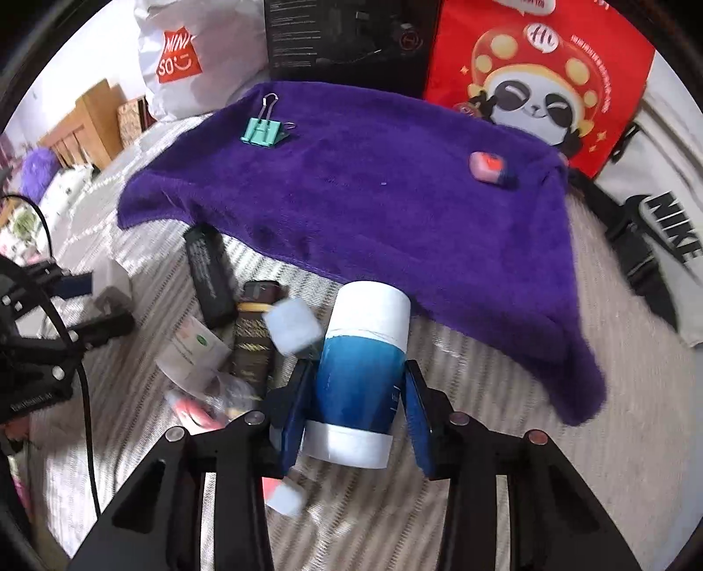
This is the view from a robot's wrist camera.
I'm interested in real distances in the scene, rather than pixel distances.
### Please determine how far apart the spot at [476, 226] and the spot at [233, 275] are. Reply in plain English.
The actual distance between the spot at [476, 226] and the spot at [233, 275] is close to 16.5 cm.

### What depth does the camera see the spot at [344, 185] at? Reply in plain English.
In this image, the depth of the spot at [344, 185] is roughly 18.8 cm.

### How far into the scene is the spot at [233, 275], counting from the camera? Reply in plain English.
The estimated depth of the spot at [233, 275] from the camera is 15.4 cm.

